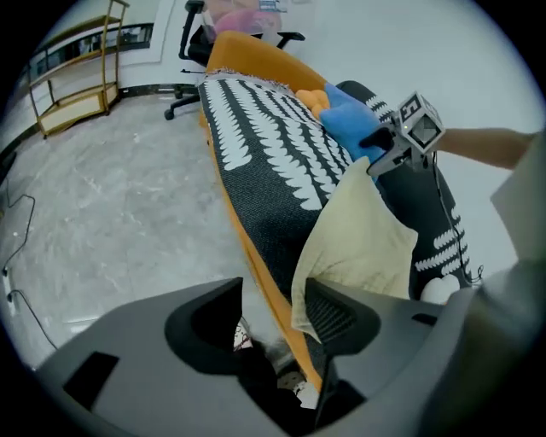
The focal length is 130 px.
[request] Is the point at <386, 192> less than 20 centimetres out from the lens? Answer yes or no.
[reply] no
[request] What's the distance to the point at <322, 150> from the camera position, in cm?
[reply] It's roughly 24.7 centimetres from the lens.
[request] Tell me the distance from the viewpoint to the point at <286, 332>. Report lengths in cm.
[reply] Its depth is about 16.7 centimetres.
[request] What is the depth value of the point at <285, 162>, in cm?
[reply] About 18.0 centimetres.
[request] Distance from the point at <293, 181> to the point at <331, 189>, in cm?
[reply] That's roughly 7.8 centimetres.
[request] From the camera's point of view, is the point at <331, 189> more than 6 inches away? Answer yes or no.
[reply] yes
